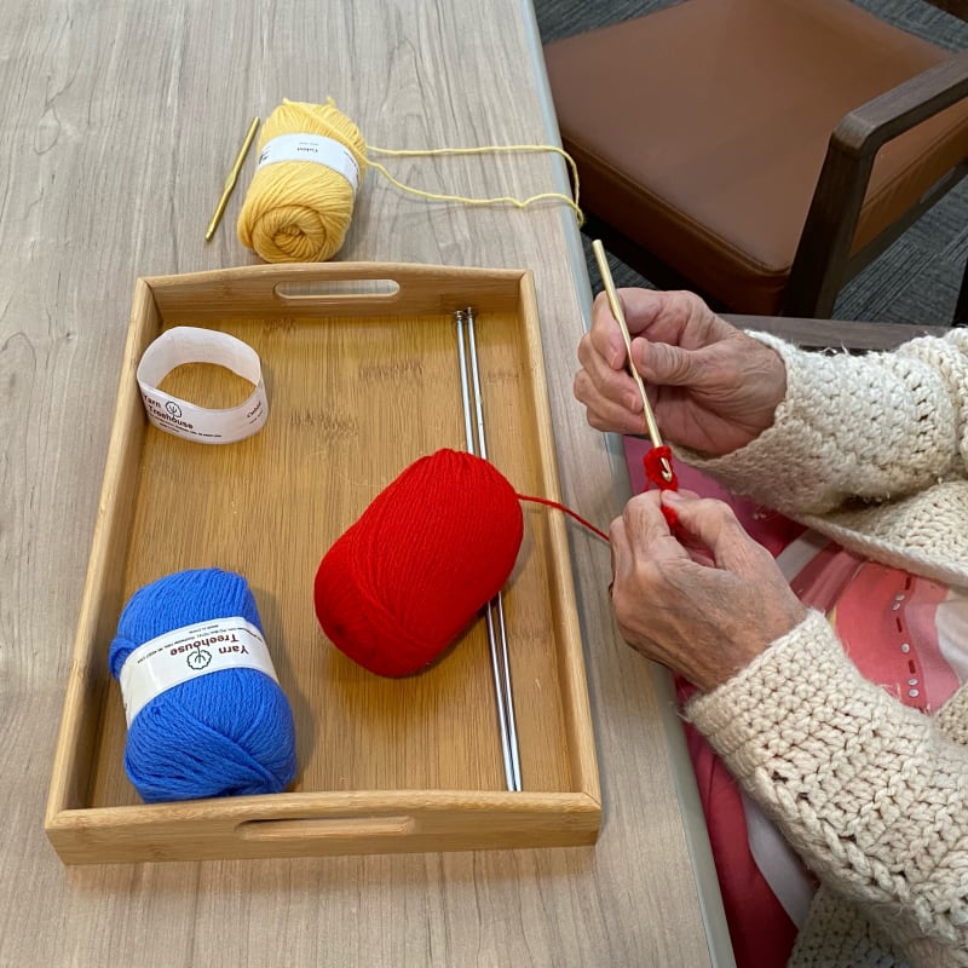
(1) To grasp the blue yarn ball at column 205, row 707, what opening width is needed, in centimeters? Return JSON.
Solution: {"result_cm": 8}
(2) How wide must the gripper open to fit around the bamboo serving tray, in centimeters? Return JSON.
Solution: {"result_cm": 29}
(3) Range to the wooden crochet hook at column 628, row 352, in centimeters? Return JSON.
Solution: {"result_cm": 91}
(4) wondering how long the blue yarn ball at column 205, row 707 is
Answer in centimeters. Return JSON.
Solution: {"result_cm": 12}
